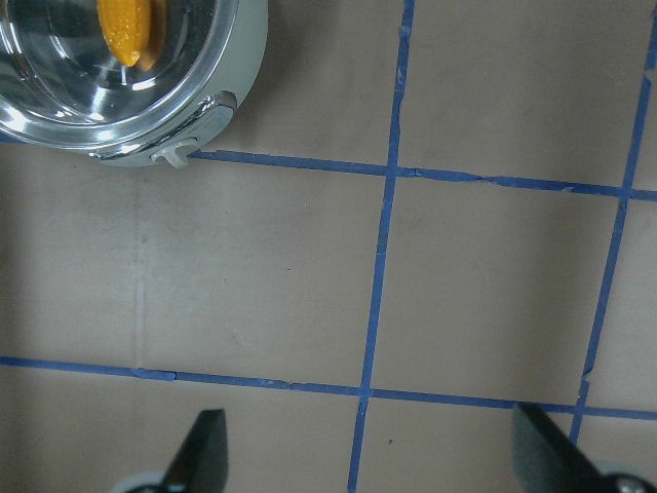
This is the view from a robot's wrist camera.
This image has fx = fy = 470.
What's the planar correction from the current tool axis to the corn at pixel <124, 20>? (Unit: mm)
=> Move 176 mm to the left and 217 mm up.
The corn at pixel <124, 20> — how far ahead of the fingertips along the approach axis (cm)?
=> 23.6 cm along the approach axis.
